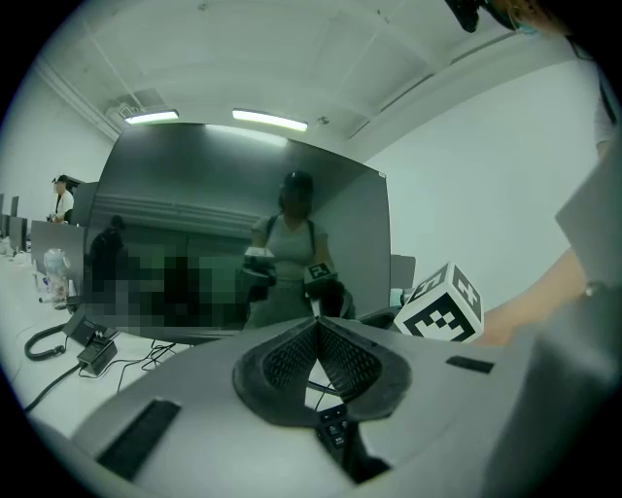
- I'd like to know how much farther the surface at <417, 180> is than the surface at <192, 181> from where the camera is. In inches, please.
- Around 46.1 in
- how far away is the surface at <255, 208> from the camera in this shot
In inches, please.
- Around 8.5 in
- What is the distance between the surface at <224, 155> and the surface at <192, 181>, measured point to point? In inches, please.
- Around 2.6 in
- Can you tell how far the surface at <289, 244> is from the camera? In inches, please.
- Around 9.2 in
- Say how much deeper the surface at <320, 201> sits than the surface at <190, 192>. In inches, please.
- Around 3.3 in
